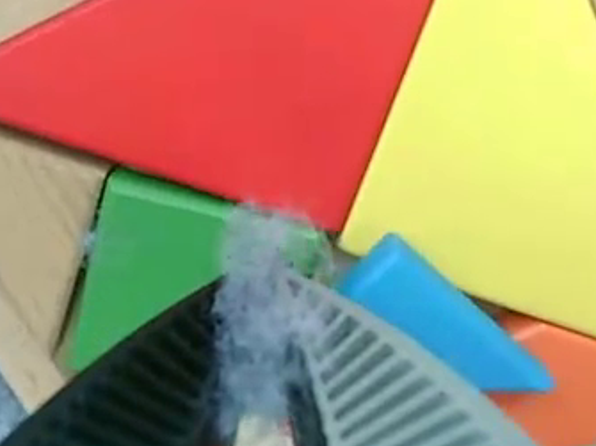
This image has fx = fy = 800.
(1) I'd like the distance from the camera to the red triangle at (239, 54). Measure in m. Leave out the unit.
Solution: 0.117
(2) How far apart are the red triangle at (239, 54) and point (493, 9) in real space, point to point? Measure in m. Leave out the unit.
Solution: 0.037
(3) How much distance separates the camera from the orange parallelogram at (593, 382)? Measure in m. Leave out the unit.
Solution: 0.133
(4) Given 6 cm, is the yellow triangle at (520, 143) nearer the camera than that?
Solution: nope
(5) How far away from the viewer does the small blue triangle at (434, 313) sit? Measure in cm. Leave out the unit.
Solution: 12.1
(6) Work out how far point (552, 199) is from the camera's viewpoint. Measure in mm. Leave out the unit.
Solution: 123
